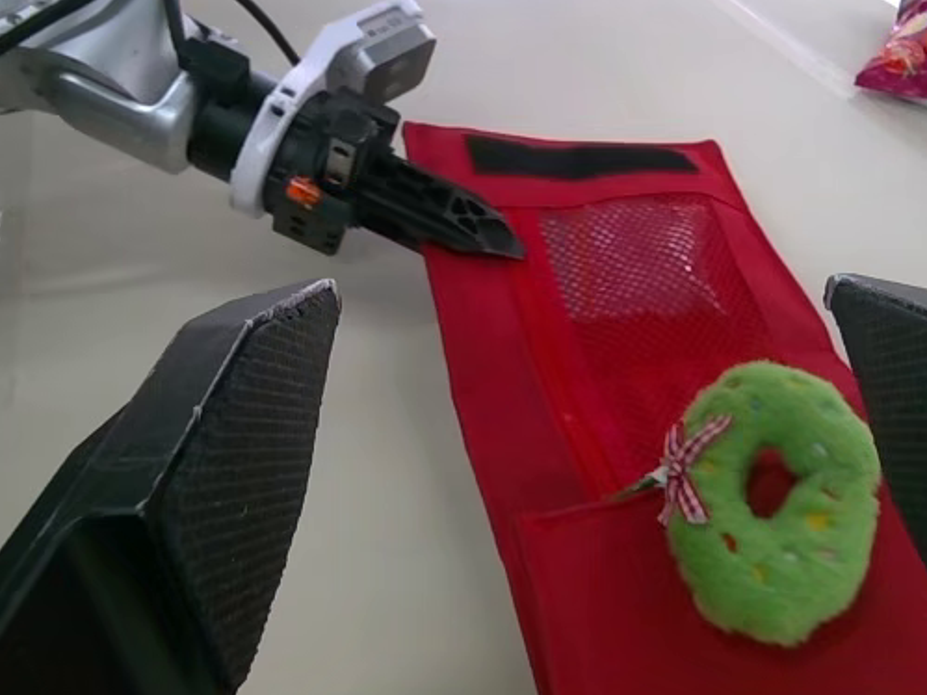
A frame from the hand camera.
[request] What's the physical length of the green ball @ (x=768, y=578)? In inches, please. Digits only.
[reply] 3.0
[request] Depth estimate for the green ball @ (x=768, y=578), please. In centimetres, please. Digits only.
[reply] 18.7
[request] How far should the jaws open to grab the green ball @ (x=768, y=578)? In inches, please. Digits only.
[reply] 1.9
